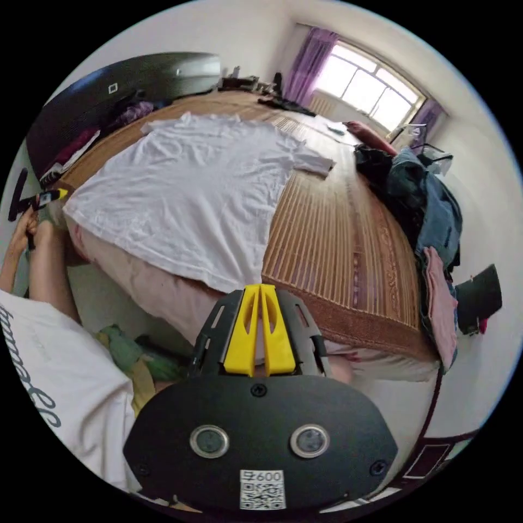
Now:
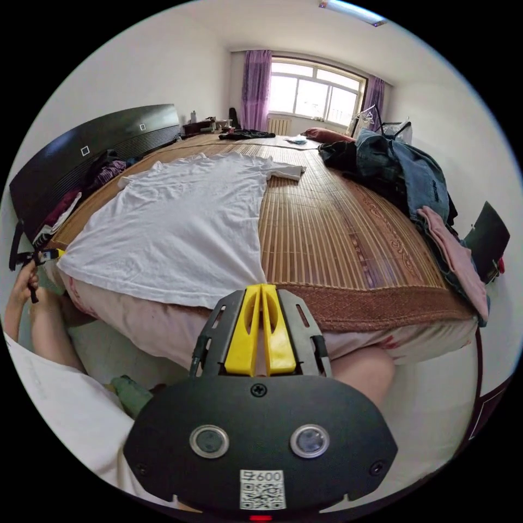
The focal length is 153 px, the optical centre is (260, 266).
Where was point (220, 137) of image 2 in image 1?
[259, 101]
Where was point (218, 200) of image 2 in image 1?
[240, 176]
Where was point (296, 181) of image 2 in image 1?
[323, 177]
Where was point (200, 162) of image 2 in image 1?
[232, 125]
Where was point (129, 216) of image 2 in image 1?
[147, 169]
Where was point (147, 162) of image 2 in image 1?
[177, 109]
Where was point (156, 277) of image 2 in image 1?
[166, 245]
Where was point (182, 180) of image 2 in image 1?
[209, 141]
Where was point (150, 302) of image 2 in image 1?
[159, 270]
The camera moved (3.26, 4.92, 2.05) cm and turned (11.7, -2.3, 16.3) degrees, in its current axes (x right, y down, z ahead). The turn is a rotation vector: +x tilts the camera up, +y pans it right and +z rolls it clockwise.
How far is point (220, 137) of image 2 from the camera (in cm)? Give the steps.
Same point in image 1: (259, 101)
Lens distortion: too large to triangulate
Depth by eye ~ 123.8 cm
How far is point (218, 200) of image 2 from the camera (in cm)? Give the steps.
Same point in image 1: (240, 176)
Lens distortion: too large to triangulate
Depth by eye ~ 44.5 cm
